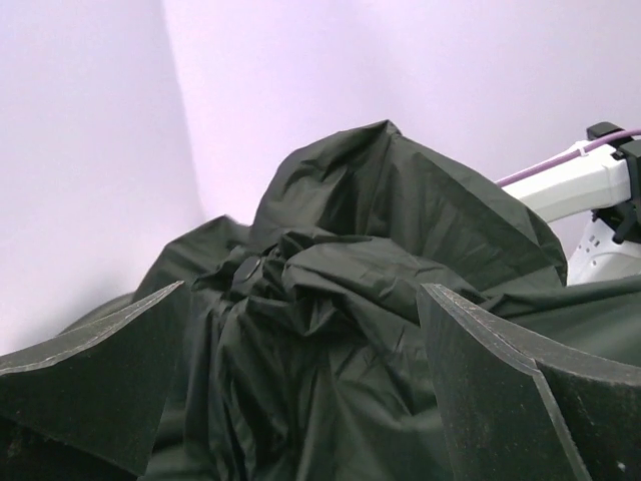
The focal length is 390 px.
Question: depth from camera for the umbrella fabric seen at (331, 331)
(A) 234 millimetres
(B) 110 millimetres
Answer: (A)

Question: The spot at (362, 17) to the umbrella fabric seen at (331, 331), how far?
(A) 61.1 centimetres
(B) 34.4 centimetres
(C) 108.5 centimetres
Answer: (A)

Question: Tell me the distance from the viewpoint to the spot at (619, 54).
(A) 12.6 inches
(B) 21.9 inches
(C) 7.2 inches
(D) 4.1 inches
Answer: (B)

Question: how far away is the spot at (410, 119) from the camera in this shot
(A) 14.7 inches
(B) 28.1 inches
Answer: (B)

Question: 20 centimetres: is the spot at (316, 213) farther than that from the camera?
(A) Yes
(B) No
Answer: (A)

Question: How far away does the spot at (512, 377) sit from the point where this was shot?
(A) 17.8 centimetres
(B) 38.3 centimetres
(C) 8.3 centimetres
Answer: (C)

